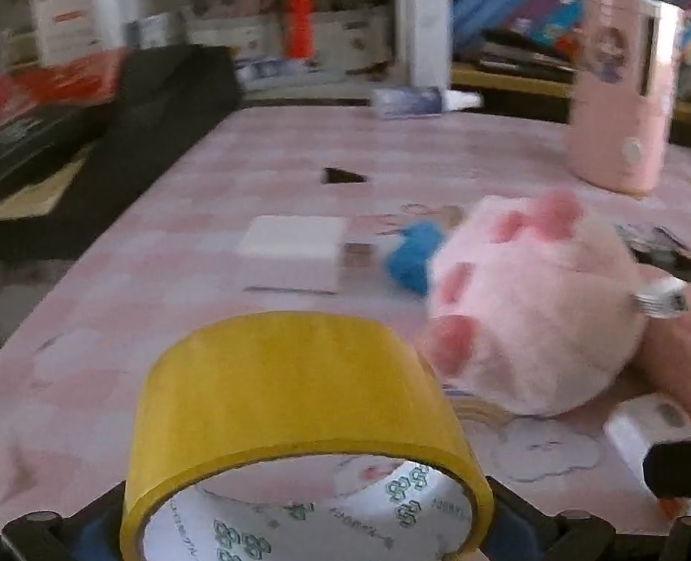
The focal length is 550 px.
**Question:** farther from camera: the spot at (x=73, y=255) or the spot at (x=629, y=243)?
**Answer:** spot at (x=73, y=255)

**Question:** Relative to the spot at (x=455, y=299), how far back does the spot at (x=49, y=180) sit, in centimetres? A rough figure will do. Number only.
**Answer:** 21

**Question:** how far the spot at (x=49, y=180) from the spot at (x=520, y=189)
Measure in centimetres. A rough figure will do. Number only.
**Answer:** 38

